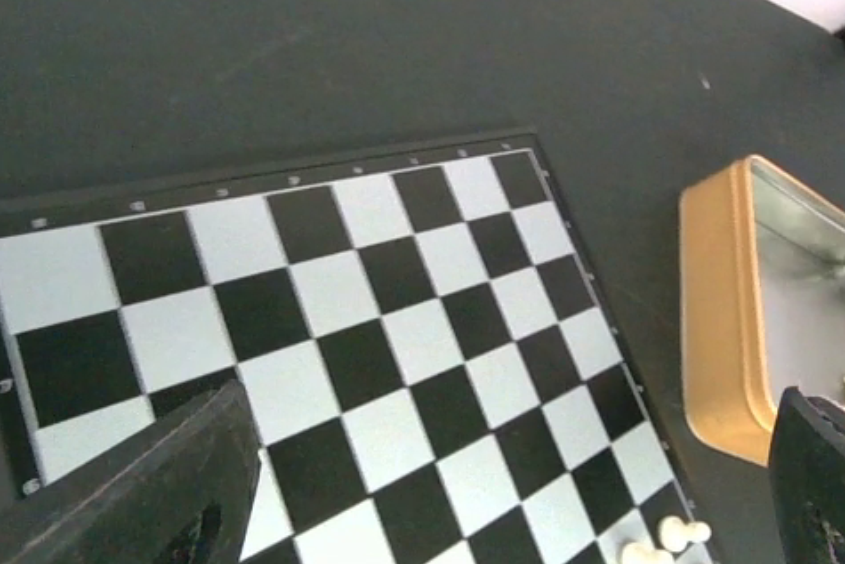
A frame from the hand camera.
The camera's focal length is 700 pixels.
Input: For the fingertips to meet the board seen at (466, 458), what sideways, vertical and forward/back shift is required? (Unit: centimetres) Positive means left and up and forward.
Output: 2.2, -15.7, 14.4
